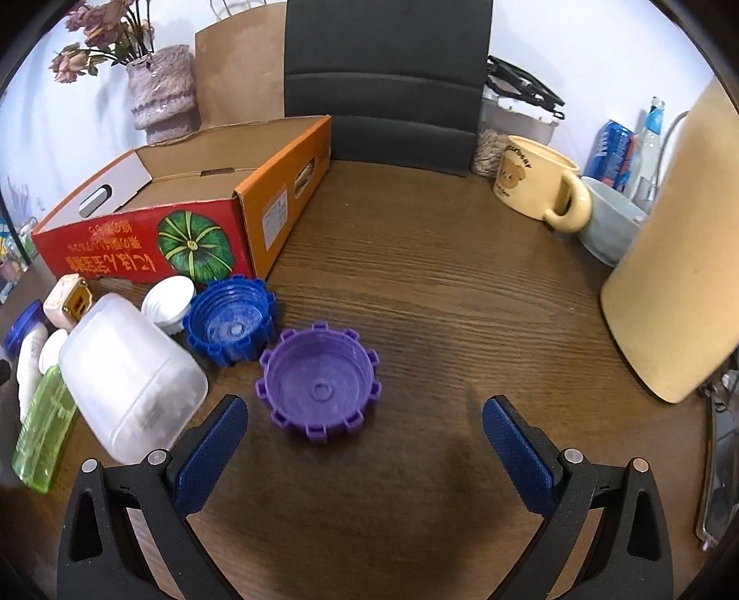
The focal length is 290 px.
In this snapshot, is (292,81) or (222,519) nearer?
(222,519)

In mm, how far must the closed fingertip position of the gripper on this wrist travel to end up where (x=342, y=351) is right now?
22

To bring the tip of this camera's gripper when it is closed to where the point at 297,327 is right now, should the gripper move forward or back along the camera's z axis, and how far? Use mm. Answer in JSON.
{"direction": "forward", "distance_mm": 28}

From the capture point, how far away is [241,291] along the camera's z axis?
152mm

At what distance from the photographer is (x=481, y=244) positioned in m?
0.222

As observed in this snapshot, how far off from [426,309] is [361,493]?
11.1 centimetres

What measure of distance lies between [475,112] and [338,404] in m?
0.344

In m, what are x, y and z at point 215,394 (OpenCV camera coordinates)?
(-0.076, 0.042, 0.126)

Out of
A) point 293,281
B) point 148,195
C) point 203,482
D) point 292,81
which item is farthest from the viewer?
point 148,195

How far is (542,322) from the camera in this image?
0.551 ft

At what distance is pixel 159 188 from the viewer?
0.298 meters

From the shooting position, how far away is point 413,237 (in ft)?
0.724

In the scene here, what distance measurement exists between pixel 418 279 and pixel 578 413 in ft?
0.446

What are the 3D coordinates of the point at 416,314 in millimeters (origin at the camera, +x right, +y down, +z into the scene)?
(31, 1, 168)

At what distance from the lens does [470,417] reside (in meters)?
0.126

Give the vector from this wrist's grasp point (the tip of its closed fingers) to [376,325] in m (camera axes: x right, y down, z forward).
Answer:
(0.005, -0.030, 0.032)

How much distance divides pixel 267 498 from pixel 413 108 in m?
0.383

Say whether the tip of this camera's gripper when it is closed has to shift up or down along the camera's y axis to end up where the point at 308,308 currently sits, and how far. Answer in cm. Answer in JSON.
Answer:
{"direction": "up", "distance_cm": 4.0}

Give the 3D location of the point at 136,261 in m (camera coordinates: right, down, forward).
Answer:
(-0.166, -0.037, 0.155)

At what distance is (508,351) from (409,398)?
0.069 metres

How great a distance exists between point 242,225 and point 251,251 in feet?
0.061

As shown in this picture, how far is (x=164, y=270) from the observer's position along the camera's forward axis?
160mm

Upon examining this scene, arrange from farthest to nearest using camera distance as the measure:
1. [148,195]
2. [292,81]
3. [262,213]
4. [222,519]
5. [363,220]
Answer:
1. [148,195]
2. [292,81]
3. [363,220]
4. [262,213]
5. [222,519]

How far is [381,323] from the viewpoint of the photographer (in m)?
0.162

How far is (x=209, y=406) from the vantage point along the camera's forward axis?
0.121m

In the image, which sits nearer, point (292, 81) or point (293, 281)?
point (293, 281)

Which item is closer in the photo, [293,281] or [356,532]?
[356,532]
